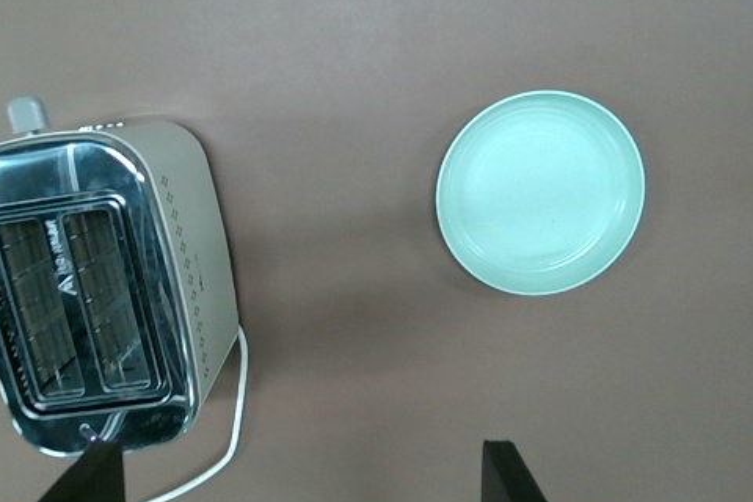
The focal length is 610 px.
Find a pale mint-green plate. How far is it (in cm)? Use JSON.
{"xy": [543, 176], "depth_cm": 59.2}
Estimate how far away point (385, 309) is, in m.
0.632
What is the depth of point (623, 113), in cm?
58.2
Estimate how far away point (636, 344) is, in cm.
63.3
